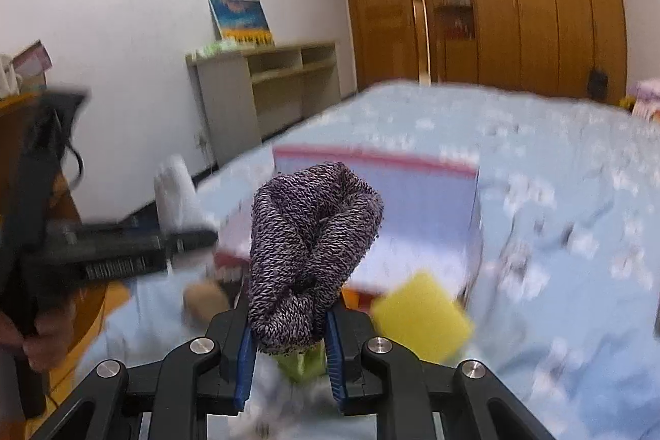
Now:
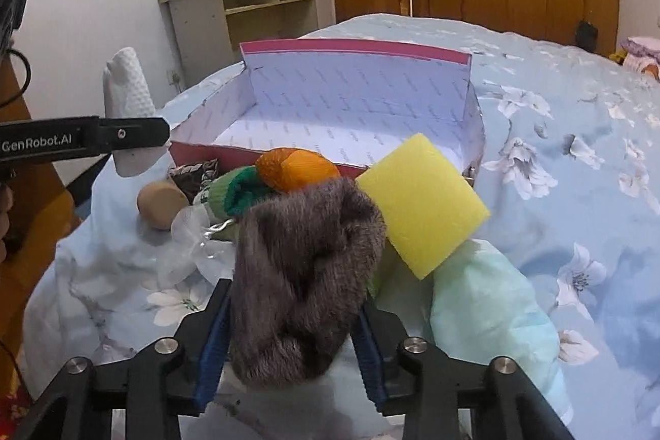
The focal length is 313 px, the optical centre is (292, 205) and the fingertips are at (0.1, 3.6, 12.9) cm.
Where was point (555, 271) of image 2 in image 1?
[534, 366]
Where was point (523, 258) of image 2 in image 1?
[504, 359]
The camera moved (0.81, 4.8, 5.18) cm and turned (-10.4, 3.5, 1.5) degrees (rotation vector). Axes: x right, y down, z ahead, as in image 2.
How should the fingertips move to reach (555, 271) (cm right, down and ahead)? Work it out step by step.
Match in image 1: (534, 366)
Lens distortion: too large to triangulate
Depth: about 15.5 cm
Right of the camera: about 18.2 cm
Down from the camera: about 4.6 cm
Offset = (right, down, depth) - fingertips = (18.2, 4.6, 15.5) - (0.1, 3.6, 12.9) = (18.1, 1.0, 2.6) cm
If I closed now, would that point be between the fingertips? no
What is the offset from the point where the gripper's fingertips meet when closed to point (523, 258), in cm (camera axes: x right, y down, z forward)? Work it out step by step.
Match in image 1: (504, 359)
Lens distortion: too large to triangulate
Depth: about 16.2 cm
Right of the camera: about 15.1 cm
Down from the camera: about 3.4 cm
Offset = (right, down, depth) - fingertips = (15.1, 3.4, 16.2) - (0.1, 3.6, 12.9) = (15.0, -0.2, 3.3) cm
If I closed now, would that point be between the fingertips? no
